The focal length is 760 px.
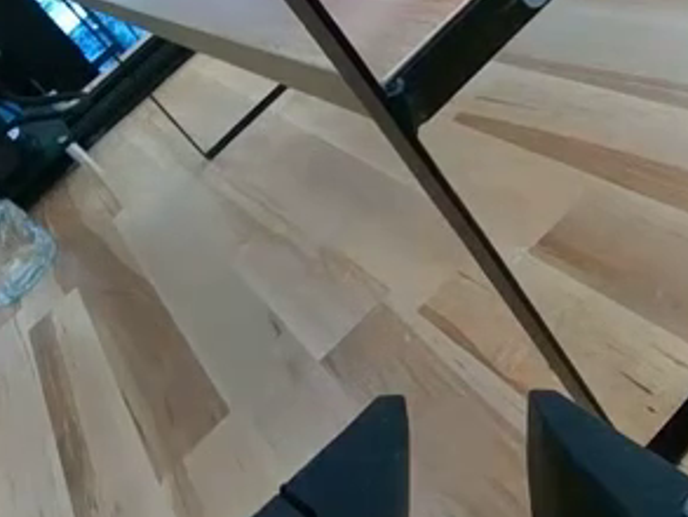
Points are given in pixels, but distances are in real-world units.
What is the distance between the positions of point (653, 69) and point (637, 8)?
2.21 inches

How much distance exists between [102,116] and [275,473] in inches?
20.24

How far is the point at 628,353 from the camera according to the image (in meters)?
0.243

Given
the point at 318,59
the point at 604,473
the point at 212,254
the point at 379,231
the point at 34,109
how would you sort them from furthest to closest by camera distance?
the point at 34,109 > the point at 212,254 > the point at 379,231 > the point at 318,59 > the point at 604,473

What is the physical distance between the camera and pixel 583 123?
33.6cm

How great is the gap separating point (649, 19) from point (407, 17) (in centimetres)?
26.1

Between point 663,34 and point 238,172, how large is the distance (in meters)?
0.270

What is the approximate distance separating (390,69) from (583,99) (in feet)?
0.777

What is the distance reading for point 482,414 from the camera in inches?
10.25

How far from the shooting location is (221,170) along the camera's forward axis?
52.2cm

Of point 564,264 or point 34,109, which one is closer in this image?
point 564,264

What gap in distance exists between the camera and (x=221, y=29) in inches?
8.36

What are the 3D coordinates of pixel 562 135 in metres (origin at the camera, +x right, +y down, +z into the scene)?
(0.098, -0.055, 0.338)

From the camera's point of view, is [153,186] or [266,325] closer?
[266,325]

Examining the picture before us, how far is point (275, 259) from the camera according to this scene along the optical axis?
40.7 centimetres

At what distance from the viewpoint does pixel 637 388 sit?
233mm

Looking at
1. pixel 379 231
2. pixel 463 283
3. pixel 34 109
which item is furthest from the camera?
pixel 34 109

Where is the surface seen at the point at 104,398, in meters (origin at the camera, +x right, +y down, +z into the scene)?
(-0.127, 0.075, 0.412)

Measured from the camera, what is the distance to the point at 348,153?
438 millimetres

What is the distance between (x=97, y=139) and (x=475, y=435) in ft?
1.853

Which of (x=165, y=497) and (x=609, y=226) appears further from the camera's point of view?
(x=165, y=497)

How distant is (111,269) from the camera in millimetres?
516

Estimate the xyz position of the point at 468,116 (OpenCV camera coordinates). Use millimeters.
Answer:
(65, -73, 393)
